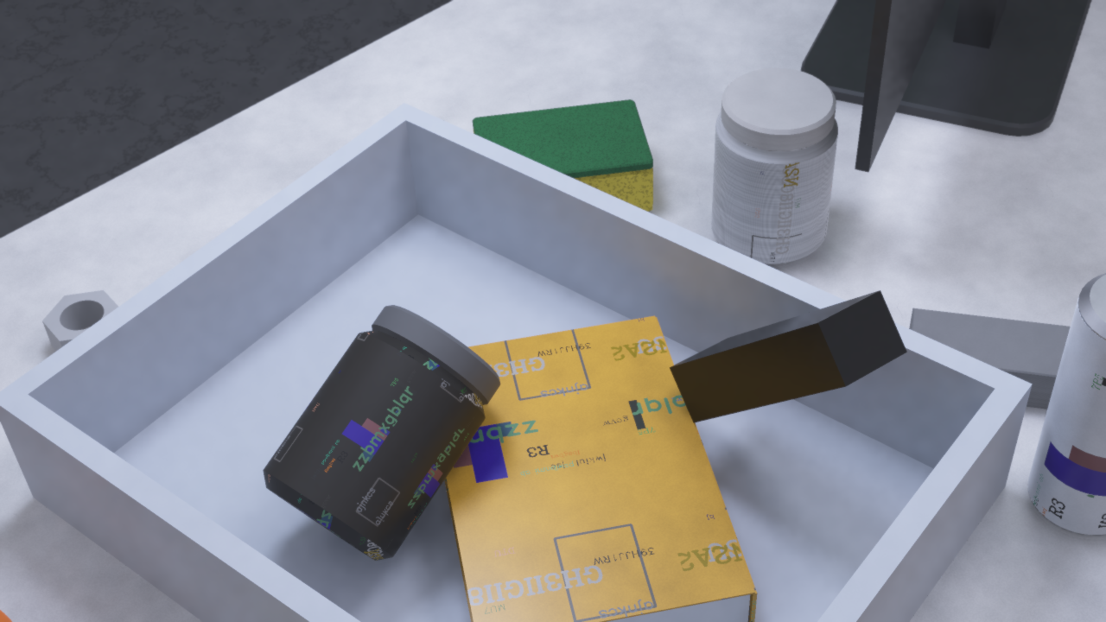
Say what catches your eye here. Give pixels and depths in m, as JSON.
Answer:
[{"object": "block", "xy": [790, 358], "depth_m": 0.666}]

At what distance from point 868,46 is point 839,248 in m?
0.21

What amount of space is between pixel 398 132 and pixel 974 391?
36.5 cm

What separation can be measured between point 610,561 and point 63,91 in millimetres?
1979

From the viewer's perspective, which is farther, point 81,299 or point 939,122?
point 939,122

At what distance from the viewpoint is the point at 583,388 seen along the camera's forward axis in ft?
2.50

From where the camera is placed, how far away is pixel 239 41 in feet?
8.21

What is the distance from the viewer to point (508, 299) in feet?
2.83

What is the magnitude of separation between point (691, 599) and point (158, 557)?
9.84 inches

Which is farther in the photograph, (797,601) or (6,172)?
(6,172)

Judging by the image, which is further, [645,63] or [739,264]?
[645,63]

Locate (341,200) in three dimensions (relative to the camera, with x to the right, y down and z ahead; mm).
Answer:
(-122, -64, 856)

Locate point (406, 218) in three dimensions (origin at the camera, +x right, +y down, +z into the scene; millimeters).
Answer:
(-90, -57, 915)

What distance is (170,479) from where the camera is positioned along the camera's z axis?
0.77 meters

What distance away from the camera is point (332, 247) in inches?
34.11

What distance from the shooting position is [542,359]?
777 millimetres

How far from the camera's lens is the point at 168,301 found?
77.3cm

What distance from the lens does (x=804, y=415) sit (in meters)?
0.79
